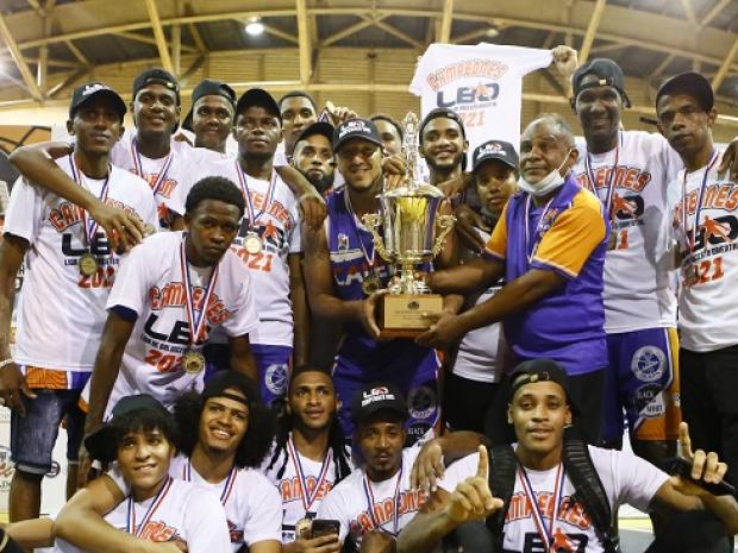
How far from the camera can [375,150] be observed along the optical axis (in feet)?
12.3

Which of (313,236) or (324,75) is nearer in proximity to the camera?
(313,236)

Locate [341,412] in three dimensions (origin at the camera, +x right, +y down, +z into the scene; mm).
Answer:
(-121, 591, 3786)

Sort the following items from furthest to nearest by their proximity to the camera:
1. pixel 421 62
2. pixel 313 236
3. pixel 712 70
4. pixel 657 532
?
pixel 712 70 > pixel 421 62 > pixel 313 236 > pixel 657 532

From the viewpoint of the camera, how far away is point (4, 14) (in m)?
12.4

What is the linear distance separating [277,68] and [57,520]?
12377 mm

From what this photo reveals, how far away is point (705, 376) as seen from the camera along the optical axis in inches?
129

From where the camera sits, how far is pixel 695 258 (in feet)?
11.1

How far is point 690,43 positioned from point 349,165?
1038 cm

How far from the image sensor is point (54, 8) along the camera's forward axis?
1244 centimetres

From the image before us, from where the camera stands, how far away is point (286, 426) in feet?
12.3

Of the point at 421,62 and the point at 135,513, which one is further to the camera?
the point at 421,62

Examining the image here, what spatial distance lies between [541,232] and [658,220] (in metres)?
0.65

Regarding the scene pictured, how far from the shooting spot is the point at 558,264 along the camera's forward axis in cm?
322

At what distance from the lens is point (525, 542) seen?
306 centimetres

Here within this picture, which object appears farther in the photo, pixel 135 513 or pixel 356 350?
pixel 356 350

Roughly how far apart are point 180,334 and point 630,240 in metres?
1.90

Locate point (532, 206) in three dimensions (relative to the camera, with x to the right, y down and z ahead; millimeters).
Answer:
(652, -280, 3450)

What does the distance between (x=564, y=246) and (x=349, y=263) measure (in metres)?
0.97

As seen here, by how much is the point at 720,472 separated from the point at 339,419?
1.63m

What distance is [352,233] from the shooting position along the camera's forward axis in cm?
376

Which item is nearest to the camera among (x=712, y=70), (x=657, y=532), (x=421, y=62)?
(x=657, y=532)

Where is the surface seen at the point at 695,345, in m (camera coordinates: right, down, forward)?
(1.25, 0.26, 3.30)
